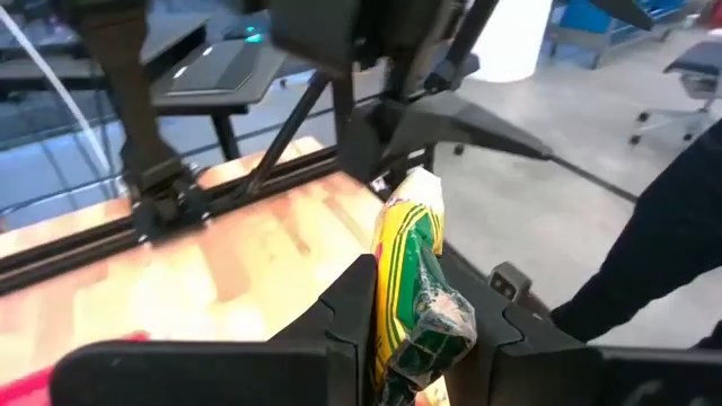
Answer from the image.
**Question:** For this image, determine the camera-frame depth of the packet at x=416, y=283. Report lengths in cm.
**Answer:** 7.8 centimetres

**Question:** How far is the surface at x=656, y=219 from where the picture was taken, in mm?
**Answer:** 847 millimetres

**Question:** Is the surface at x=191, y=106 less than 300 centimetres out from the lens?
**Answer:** yes

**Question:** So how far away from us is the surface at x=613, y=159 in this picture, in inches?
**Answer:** 99.5 inches

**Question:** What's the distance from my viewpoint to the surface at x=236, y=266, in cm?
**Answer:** 62.1 centimetres

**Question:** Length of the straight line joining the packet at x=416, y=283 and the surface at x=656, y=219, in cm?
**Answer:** 102.1 centimetres

